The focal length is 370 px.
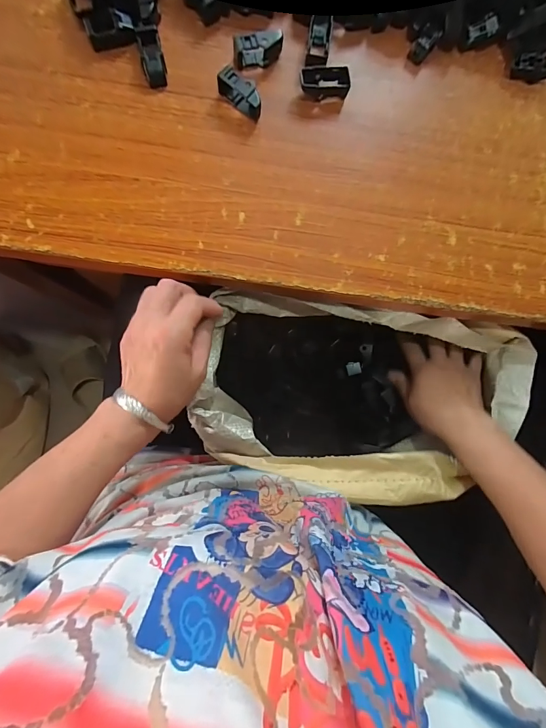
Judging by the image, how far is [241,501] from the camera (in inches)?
11.86

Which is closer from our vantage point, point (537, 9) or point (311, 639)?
point (311, 639)

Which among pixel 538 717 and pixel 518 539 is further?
pixel 518 539

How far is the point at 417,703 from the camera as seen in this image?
0.17m

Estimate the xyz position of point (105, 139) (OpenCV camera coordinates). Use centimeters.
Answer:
(-16.3, -21.9, 35.6)

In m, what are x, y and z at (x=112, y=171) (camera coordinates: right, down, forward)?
(-0.156, -0.187, 0.355)

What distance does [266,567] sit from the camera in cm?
22.0

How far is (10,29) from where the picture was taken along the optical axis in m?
0.36

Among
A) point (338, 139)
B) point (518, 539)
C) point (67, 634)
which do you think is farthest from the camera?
point (338, 139)

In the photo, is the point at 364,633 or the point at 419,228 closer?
the point at 364,633

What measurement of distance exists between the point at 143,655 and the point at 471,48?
587 mm

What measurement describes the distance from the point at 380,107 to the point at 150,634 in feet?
1.58

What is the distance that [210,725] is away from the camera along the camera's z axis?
0.15 meters

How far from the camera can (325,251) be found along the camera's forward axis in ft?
1.20

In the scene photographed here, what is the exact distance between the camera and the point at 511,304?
0.37 metres

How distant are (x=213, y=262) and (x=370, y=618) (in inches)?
12.11

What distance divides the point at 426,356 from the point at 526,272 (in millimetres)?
140

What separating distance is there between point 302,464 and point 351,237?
0.24 metres

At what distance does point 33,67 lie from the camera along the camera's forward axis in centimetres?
35.5

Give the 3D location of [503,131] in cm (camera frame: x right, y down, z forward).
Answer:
(24.4, -24.6, 38.7)

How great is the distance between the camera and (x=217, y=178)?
362mm

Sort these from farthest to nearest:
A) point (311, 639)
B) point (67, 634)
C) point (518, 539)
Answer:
point (518, 539) → point (311, 639) → point (67, 634)

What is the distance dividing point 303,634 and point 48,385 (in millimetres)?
909
